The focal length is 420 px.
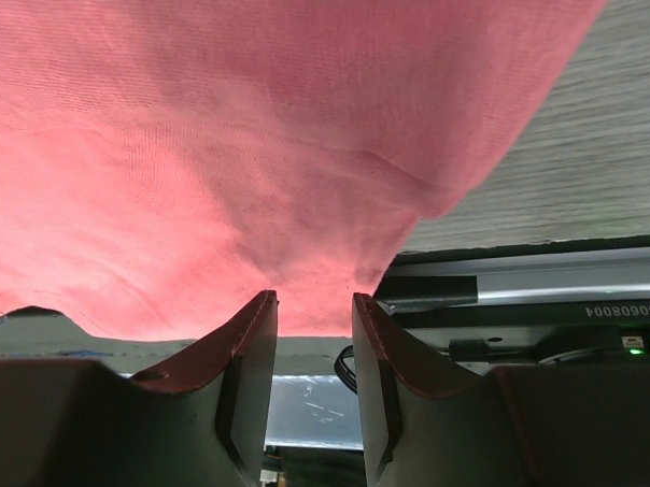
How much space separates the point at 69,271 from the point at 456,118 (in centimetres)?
16.4

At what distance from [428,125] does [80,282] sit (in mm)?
163

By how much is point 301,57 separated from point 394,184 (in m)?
0.036

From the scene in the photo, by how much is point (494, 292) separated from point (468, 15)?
125 mm

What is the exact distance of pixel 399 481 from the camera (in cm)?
7.2

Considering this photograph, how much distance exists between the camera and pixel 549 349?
0.184 metres

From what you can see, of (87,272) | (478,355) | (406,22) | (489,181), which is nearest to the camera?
(406,22)

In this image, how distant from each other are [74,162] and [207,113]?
0.047 metres

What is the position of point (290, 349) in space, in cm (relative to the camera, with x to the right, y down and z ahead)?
(-2.0, 6.0, 23.8)

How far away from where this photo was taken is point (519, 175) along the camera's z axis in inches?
4.34

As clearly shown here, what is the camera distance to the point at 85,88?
9.4cm

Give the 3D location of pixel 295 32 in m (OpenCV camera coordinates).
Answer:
(-0.005, -0.039, 0.077)

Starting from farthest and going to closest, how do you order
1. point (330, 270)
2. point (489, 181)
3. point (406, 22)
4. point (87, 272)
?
1. point (87, 272)
2. point (330, 270)
3. point (489, 181)
4. point (406, 22)

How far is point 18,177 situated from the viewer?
12.3cm

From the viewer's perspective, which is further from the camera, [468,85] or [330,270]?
[330,270]

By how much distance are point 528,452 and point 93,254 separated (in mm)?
164

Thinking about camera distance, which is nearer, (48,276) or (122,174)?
(122,174)

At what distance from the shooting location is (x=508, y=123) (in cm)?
8.2

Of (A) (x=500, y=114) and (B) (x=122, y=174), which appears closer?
(A) (x=500, y=114)

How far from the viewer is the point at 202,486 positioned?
6.7cm

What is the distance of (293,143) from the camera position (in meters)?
0.099

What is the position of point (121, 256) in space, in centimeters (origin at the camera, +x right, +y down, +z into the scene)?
(-7.7, 0.5, 15.7)

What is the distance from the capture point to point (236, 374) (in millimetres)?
78
